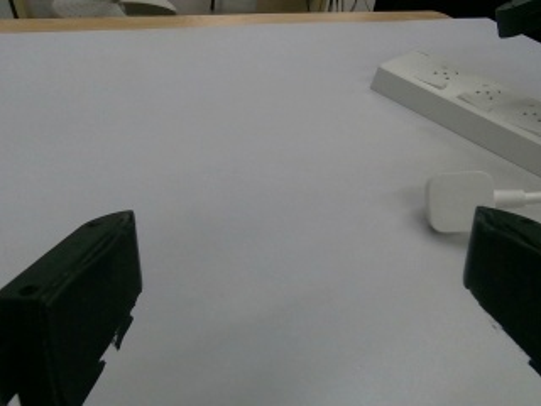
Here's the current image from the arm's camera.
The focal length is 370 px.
Operator: camera to the surface at (247, 136) distance pls
Robot: ~28.1 centimeters
Operator: I'm wondering how far the surface at (53, 291) is from the surface at (484, 193).
Robot: ~23.1 centimeters
Operator: Estimate depth: the surface at (53, 291).
Robot: ~5.9 centimeters
Operator: how far away is the surface at (484, 193) from the camera in this shot
Robot: ~22.1 centimeters
Operator: The surface at (132, 21) is less than 30 centimeters from camera, true? (yes/no)
Robot: no
Operator: what is distance of the surface at (10, 114) to the camera
Robot: ~25.7 centimeters
Operator: Estimate how far from the lens the surface at (523, 51) is.
Robot: ~53.4 centimeters
Operator: Please compute the straight-line distance between the surface at (523, 51) and the surface at (132, 21).
Robot: ~54.5 centimeters
